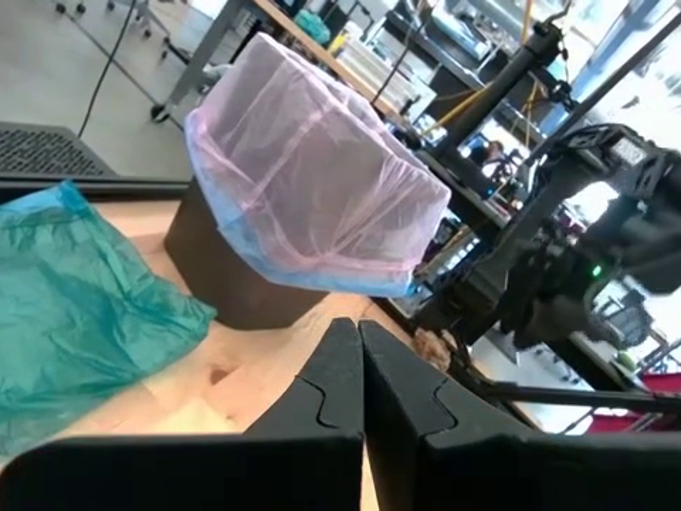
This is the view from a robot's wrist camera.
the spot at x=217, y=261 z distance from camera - 44.6 centimetres
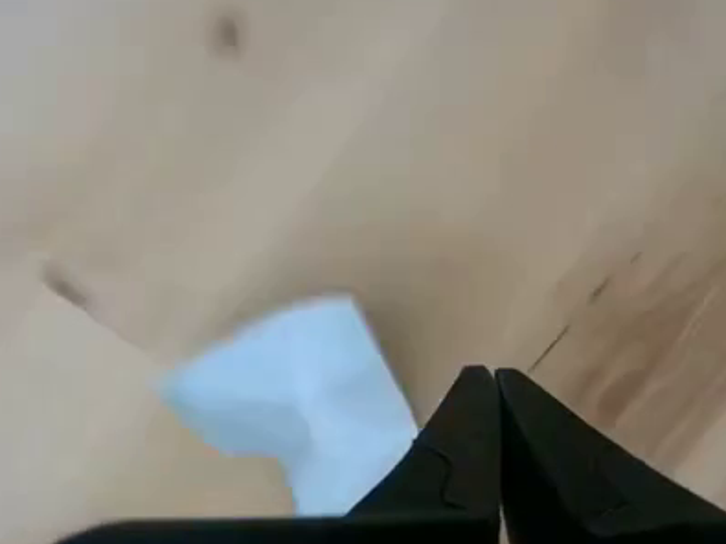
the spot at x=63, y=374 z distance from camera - 20.4 centimetres
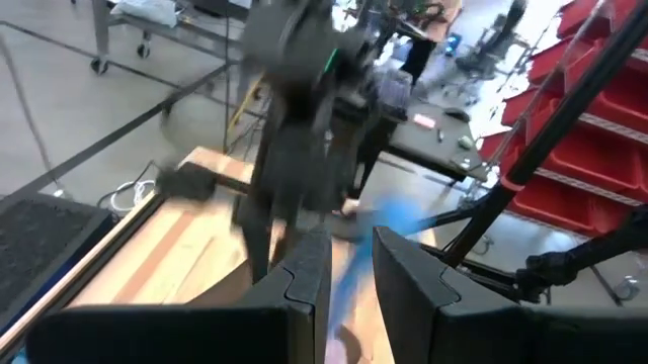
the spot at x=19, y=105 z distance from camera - 205.3 centimetres
